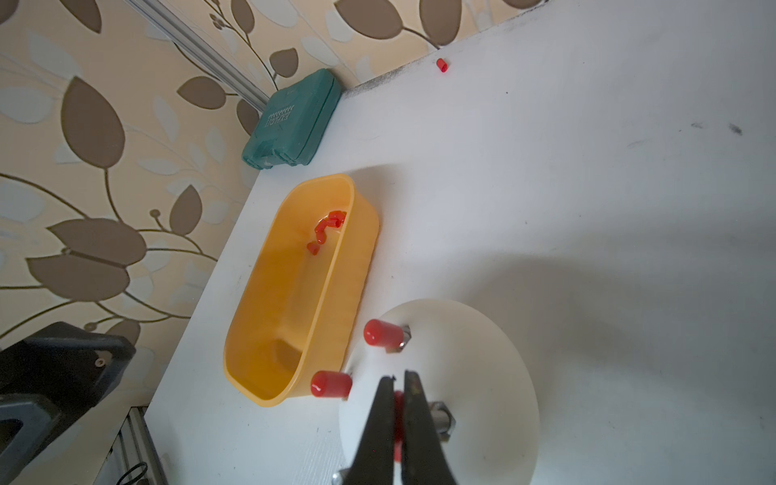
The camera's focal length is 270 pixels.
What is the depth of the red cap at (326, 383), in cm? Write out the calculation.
True size: about 2.2 cm
Edge pixels: (310, 383), (351, 385)
Size in pixels = sqrt((351 - 310)^2 + (385 - 383)^2) = 41 px
Depth = focal length * true size / size in pixels = 270 * 2.2 / 41 = 14.5 cm
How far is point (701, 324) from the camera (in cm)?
16.1
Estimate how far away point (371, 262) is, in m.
0.343
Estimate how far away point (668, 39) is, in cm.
23.5
